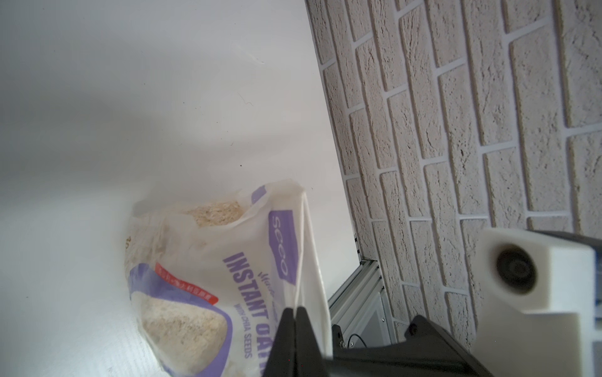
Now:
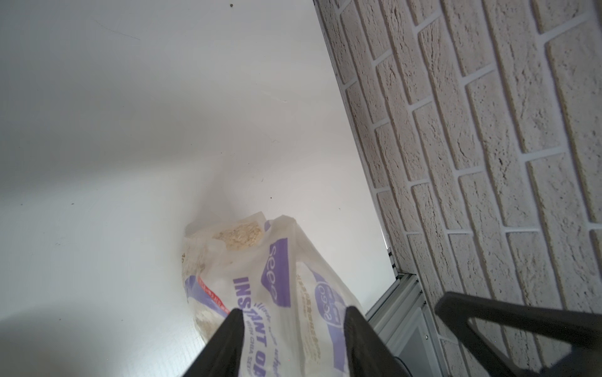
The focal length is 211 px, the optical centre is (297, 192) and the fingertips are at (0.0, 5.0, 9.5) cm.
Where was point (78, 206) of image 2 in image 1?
out of view
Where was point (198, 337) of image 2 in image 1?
[142, 344]
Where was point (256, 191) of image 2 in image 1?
[226, 164]
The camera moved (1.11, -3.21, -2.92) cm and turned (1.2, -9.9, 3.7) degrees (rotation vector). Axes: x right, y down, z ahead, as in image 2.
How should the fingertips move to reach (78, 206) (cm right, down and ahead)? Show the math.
In image 1: out of view, so can't triangulate
Estimated depth ~ 21.0 cm
Right of the camera = (x - centre x) * depth / focal length = (78 - 297) * 21.0 / 211 = -21.8 cm
Down from the camera = (y - centre y) * depth / focal length = (206 - 192) * 21.0 / 211 = 1.4 cm
From the fingertips = (right, down, depth) - fingertips = (-21.8, 1.4, 21.0) - (0.0, 5.0, 9.5) = (-21.8, -3.6, 11.5) cm
Would the fingertips close on that exact spot? no
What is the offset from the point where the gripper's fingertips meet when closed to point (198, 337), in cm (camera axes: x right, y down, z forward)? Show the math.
In image 1: (142, 344)
Lens distortion: small, but non-square pixels can throw off triangulation
Estimated depth ~ 25.2 cm
Right of the camera ~ -11.9 cm
Down from the camera ~ 16.2 cm
From the fingertips = (right, down, depth) - fingertips = (-11.9, 16.2, 25.2) - (0.0, 5.0, 9.5) = (-11.9, 11.2, 15.7) cm
Would the fingertips close on that exact spot? no
